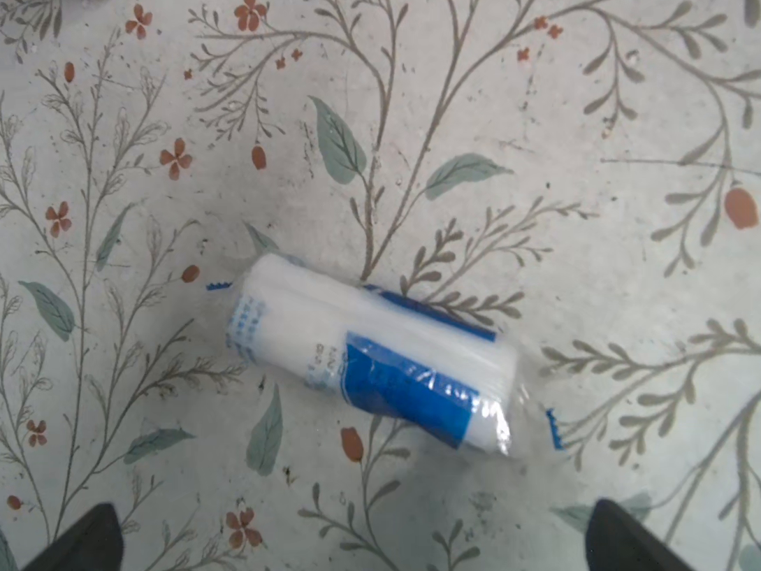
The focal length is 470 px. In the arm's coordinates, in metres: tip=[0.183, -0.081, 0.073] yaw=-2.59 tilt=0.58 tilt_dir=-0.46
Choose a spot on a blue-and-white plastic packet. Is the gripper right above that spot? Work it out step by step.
Blue-and-white plastic packet: at (372, 346)
Spot straight below the gripper: (412, 428)
Error right in the image ≈ -0.006 m
Error up in the image ≈ 0.029 m
Image right, in the arm's axes = (cos(yaw), sin(yaw)) = (cos(-2.59), sin(-2.59)) = (-0.852, -0.524)
Image up, in the arm's axes = (-sin(yaw), cos(yaw)) = (0.524, -0.852)
Move = error right · image right + error up · image up = -0.006 · (-0.852, -0.524) + 0.029 · (0.524, -0.852) = (0.020, -0.022) m
Goal = tip + move = (0.183, -0.081) + (0.020, -0.022) = (0.203, -0.103) m
Length of the move = √(0.020² + (-0.022)²) = 0.030 m
Lined up (within 0.02 m)? 0.030 ≥ 0.02, so no
